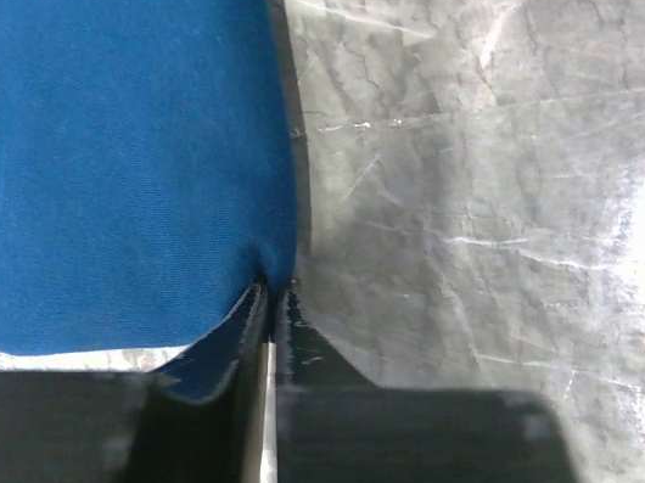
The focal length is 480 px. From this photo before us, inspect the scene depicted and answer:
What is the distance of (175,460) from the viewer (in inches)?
1.73

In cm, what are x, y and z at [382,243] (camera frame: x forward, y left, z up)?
(14.0, -1.7, -0.1)

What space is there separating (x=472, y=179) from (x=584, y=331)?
0.048 meters

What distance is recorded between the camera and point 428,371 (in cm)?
14.2

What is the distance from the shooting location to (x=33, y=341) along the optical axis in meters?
0.183

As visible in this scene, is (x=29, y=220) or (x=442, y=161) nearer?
(x=442, y=161)

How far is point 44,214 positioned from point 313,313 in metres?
0.107

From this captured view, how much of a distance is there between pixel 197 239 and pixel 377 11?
3.42 inches

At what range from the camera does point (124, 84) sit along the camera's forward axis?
0.152 m

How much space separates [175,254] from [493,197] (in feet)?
0.330

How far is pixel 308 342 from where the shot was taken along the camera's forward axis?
0.315ft

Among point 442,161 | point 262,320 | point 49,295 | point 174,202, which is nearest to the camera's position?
point 262,320

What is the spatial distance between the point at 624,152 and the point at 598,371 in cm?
5.6

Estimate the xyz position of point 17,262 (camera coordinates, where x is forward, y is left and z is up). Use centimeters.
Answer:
(17.7, 11.8, -0.8)

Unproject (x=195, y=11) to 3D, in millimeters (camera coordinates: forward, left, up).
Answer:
(140, 38, 69)

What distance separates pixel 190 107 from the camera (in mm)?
147

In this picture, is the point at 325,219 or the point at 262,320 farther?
the point at 325,219

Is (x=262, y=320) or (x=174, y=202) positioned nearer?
(x=262, y=320)

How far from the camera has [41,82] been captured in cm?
16.1

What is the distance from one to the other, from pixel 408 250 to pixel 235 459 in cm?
8.9

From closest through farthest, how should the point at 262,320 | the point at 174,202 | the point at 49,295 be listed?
the point at 262,320, the point at 174,202, the point at 49,295

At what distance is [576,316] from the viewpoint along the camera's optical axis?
0.414 feet

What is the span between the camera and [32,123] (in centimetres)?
16.5
